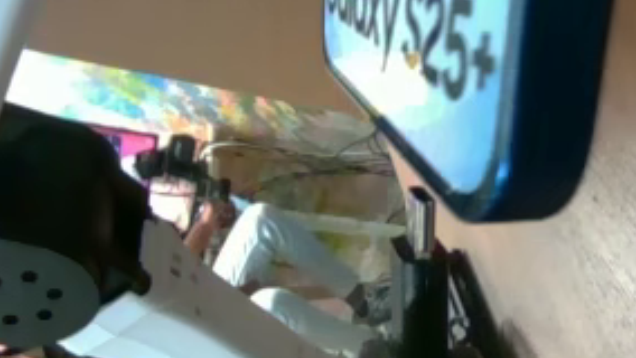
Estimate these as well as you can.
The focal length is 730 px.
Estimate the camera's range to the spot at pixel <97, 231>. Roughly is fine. approx. 36 centimeters
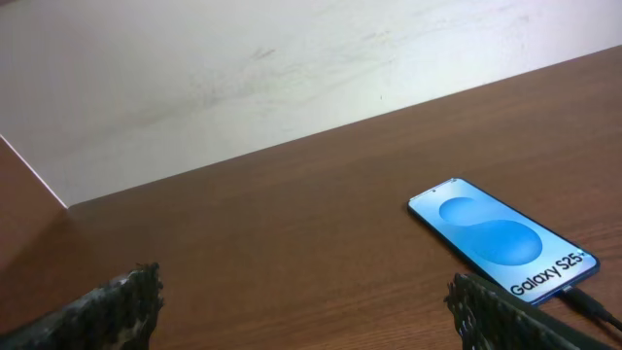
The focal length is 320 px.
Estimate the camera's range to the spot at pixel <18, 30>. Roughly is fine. approx. 52 centimeters
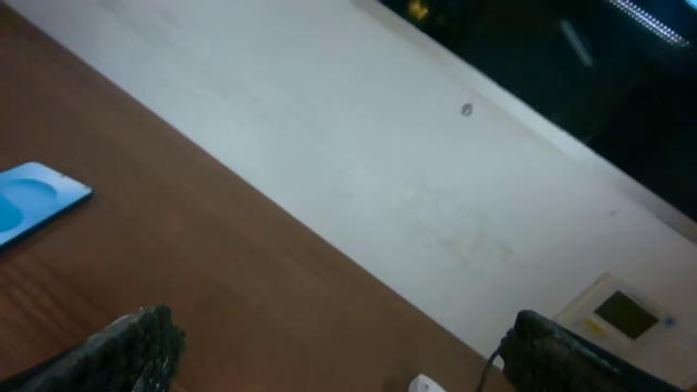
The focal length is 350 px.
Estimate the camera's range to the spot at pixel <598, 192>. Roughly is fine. approx. 55 centimeters
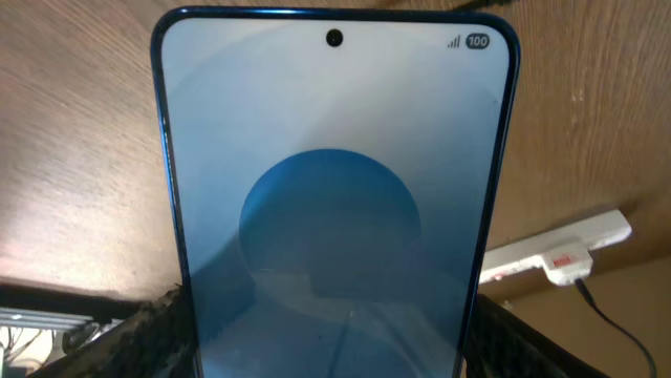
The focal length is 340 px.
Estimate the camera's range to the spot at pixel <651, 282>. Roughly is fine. approx. 67 centimeters
